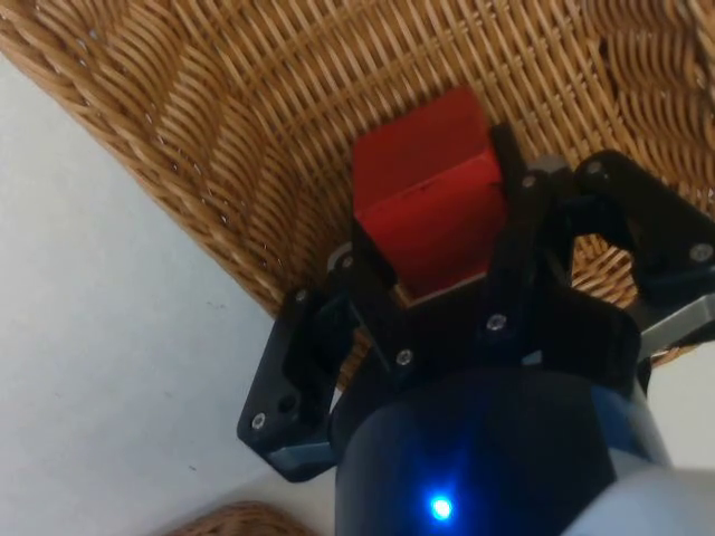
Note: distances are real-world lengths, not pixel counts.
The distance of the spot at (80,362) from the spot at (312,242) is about 0.161 m.
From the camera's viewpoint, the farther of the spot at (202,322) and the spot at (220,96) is the spot at (202,322).
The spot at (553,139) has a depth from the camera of 0.286 m.
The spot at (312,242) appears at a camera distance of 0.284 m.
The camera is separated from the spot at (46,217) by 0.305 m.
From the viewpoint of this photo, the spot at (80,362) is 0.362 m away.
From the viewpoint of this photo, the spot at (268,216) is 0.263 m away.
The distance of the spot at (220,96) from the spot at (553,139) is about 0.137 m.
